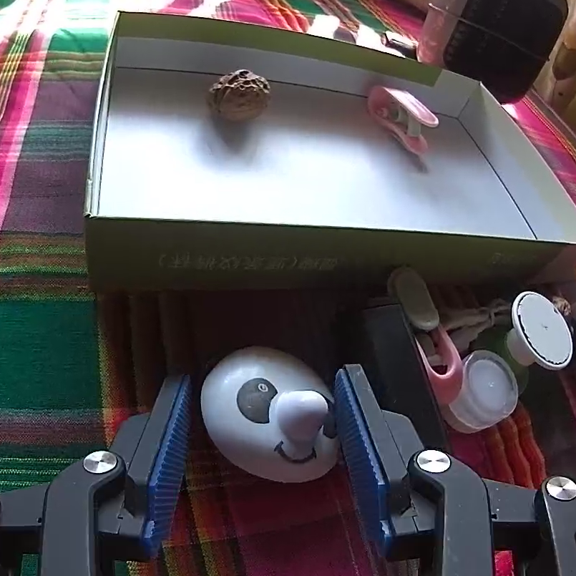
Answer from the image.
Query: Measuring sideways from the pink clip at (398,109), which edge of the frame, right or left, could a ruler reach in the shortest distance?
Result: Right
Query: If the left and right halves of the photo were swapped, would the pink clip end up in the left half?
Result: Yes
